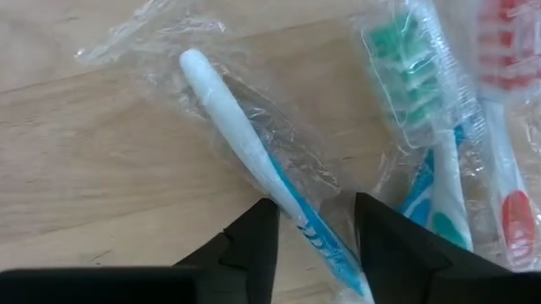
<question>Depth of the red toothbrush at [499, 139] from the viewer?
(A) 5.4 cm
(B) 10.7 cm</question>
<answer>(B)</answer>
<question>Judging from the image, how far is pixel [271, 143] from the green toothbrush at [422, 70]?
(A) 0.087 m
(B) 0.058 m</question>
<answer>(B)</answer>
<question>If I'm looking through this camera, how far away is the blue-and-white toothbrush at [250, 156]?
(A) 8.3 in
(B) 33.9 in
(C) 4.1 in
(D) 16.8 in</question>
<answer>(C)</answer>
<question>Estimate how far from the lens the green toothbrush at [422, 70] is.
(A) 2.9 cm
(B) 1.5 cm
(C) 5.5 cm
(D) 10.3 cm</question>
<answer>(D)</answer>
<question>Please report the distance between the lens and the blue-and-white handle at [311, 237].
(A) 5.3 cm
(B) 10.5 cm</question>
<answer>(B)</answer>
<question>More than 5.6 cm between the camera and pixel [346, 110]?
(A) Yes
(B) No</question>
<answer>(A)</answer>
